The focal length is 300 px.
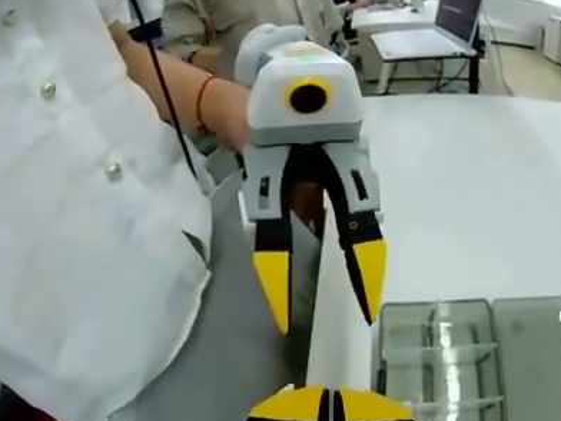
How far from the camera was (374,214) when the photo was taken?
0.185 meters

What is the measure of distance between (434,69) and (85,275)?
303.0 cm

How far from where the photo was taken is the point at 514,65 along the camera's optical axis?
267.2 centimetres

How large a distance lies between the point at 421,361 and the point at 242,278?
211mm

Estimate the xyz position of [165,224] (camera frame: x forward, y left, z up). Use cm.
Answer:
(23.4, 9.4, -0.9)

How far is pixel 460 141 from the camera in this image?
0.516 meters

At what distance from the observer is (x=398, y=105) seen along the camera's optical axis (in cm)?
68.0

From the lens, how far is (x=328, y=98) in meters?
0.174

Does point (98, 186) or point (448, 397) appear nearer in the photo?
point (98, 186)

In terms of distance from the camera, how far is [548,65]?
2619mm

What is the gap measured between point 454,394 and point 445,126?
0.535 m

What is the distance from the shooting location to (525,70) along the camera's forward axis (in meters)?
2.494

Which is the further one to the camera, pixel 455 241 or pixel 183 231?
pixel 455 241

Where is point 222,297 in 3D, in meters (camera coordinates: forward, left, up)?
(0.293, 0.060, -0.085)

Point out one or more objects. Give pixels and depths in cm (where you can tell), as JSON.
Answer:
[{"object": "white shirt", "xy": [30, 175]}, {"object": "open plastic box", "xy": [487, 375], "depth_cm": 21.2}]

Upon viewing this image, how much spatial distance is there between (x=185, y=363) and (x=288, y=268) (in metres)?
0.149

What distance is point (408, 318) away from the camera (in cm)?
28.8

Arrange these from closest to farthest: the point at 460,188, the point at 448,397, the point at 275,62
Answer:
the point at 275,62
the point at 448,397
the point at 460,188
